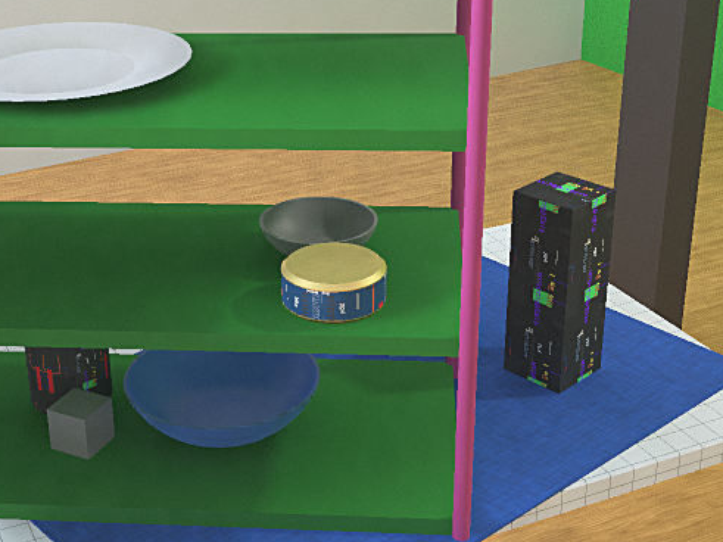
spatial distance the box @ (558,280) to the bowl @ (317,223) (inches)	9.5
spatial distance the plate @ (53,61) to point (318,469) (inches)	16.5
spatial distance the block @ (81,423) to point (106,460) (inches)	1.7
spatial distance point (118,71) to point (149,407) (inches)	12.7
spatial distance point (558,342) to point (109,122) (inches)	20.5
